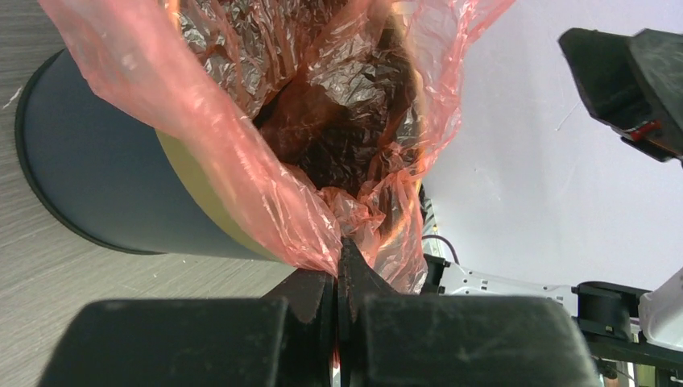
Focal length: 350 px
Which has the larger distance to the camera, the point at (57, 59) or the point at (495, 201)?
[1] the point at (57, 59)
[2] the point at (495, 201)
[2]
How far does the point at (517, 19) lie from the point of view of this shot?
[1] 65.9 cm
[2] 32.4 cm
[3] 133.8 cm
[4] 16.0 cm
[1]
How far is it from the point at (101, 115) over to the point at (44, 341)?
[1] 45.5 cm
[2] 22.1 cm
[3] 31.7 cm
[2]
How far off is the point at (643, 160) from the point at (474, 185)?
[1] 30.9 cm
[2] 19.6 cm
[1]
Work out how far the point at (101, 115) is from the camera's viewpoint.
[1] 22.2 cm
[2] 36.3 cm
[1]
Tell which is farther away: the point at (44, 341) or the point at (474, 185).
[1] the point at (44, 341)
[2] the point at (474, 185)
[2]
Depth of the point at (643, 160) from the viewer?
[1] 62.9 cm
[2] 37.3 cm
[1]
